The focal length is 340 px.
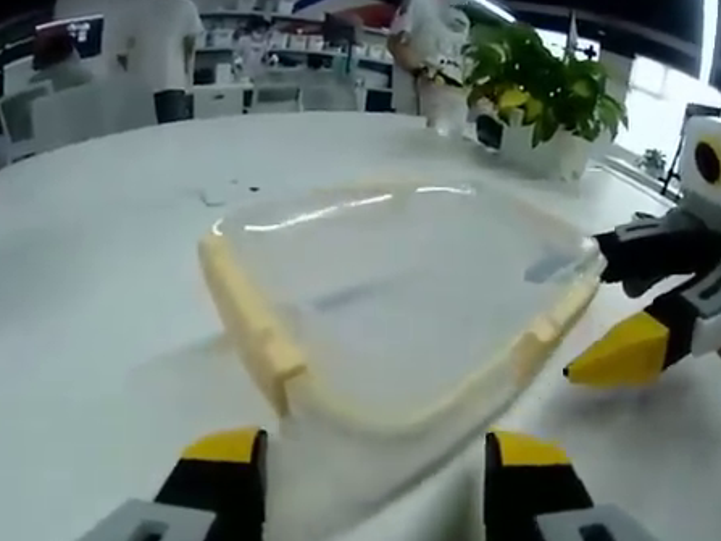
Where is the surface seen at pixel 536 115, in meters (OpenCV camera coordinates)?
(0.315, -0.283, 0.513)

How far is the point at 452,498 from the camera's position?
0.353 feet

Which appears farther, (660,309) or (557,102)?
(557,102)

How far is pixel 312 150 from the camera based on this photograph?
1.661ft

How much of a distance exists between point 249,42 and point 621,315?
14.217 feet

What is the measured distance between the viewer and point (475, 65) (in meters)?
0.585

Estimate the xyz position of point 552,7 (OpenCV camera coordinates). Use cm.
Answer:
(301.1, -428.7, 359.3)

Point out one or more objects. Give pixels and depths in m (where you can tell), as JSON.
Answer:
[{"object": "wide white table", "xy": [44, 344]}, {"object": "potted plant", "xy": [544, 76], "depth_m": 0.494}, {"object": "clear plastic food container", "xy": [399, 304]}]

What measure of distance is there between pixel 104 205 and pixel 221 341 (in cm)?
26.1

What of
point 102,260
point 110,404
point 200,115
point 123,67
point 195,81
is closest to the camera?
point 110,404

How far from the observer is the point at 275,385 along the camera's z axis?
0.232 feet

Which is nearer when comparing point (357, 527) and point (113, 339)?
point (357, 527)

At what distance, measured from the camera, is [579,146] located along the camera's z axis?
1.770 ft

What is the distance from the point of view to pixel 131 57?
59.17 inches

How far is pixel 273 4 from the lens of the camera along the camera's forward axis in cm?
386.2

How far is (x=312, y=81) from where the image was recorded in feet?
8.621

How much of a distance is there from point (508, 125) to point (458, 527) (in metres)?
0.728

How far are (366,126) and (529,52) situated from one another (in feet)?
1.357
